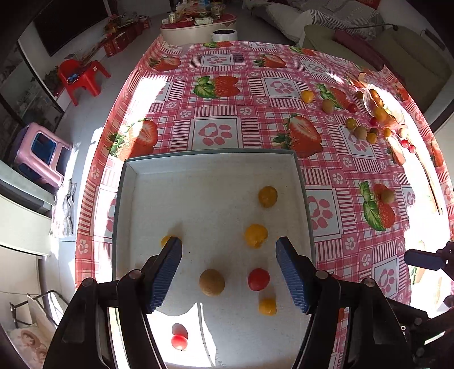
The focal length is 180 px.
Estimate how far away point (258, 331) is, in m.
0.15
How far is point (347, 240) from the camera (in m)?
0.19
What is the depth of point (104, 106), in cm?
108.3
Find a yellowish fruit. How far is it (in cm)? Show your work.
Position in the image: (256, 233)
Opposite edges: (248, 244), (262, 225)
Span in pixels = sqrt((262 - 248)**2 + (244 - 225)**2) = 24 px
Actual span ~ 2.4 cm
Depth = focal length * actual span / span in pixels = 180 * 2.4 / 24 = 18.0 cm
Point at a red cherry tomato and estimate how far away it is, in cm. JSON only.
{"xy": [259, 277], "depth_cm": 15.7}
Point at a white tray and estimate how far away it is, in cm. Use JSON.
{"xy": [196, 196], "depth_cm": 20.5}
